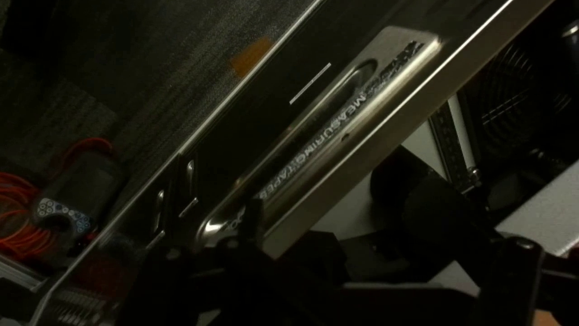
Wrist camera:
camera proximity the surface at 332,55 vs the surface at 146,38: The surface at 332,55.
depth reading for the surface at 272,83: 69.3 centimeters.
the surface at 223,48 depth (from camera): 97.7 centimeters.
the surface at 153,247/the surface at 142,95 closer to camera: The surface at 153,247.
